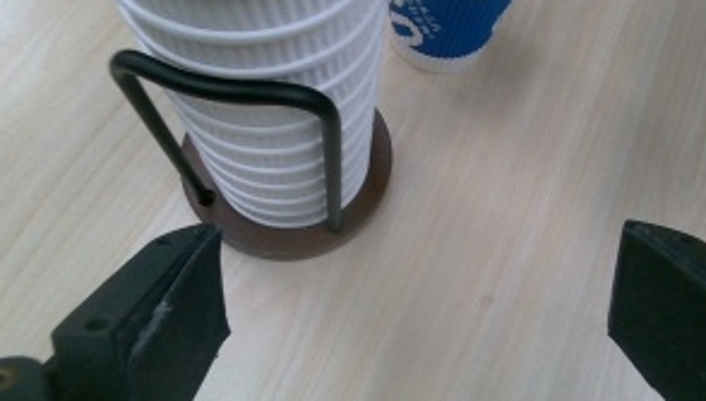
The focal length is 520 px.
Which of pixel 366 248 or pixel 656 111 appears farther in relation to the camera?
pixel 656 111

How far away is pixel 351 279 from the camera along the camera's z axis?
10.03 inches

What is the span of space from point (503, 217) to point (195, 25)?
0.633 ft

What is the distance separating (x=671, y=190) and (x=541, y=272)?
94 millimetres

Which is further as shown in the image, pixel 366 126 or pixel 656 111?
pixel 656 111

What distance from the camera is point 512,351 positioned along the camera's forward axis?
24.4cm

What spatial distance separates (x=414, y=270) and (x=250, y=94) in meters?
0.144

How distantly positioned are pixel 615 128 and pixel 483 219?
0.102 m

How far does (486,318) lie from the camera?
0.250 metres

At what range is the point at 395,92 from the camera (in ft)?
0.981

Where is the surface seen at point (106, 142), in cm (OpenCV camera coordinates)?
(-12.9, -3.0, 27.8)

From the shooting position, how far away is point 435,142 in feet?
0.942

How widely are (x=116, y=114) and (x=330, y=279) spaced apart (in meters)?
0.147

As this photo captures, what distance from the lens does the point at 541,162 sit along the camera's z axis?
286 millimetres

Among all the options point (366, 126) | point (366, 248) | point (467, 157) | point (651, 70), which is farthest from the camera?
point (651, 70)

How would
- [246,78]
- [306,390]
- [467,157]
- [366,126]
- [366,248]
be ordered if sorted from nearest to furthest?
1. [246,78]
2. [366,126]
3. [306,390]
4. [366,248]
5. [467,157]

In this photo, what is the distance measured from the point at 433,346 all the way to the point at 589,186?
4.94 inches

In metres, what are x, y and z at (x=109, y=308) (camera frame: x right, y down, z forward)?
(-0.033, 0.015, 0.070)

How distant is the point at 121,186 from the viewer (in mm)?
270

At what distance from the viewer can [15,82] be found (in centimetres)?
28.8

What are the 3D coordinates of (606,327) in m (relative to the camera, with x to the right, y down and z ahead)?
(0.125, 0.063, 0.251)

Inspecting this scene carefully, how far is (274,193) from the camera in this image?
0.706 ft

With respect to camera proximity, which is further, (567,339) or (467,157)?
(467,157)
